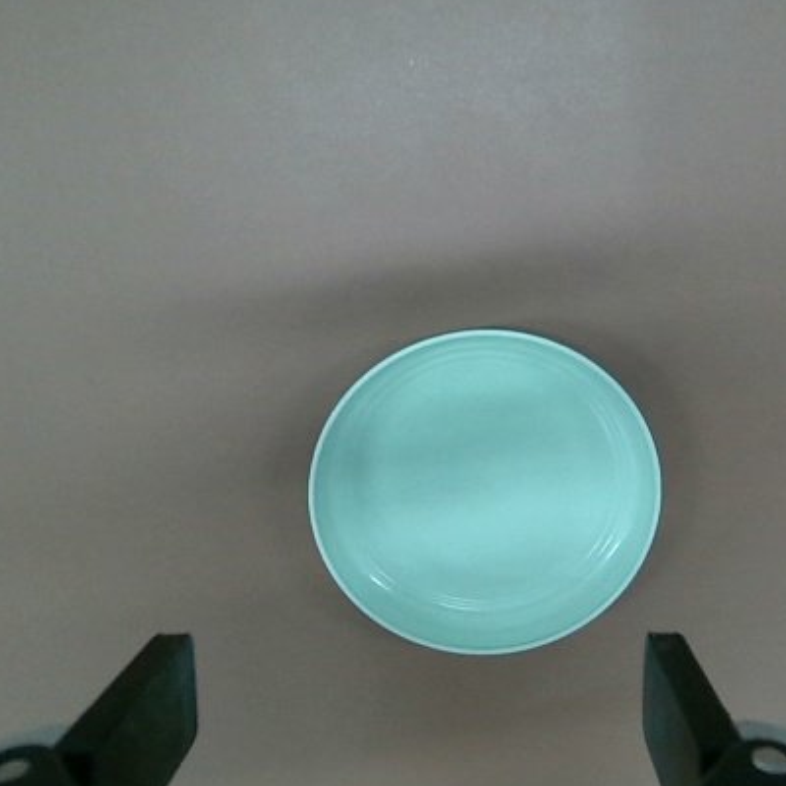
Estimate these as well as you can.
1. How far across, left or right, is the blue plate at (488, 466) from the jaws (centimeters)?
For the fingers to line up with the blue plate at (488, 466), the hand should shift 2.1 cm to the right.
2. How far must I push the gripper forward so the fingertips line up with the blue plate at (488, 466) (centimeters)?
The approach depth from the fingertips to the blue plate at (488, 466) is about 27.9 cm.
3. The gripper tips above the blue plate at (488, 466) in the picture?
No.
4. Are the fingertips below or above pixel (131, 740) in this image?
The fingertips appear above pixel (131, 740) in the image.
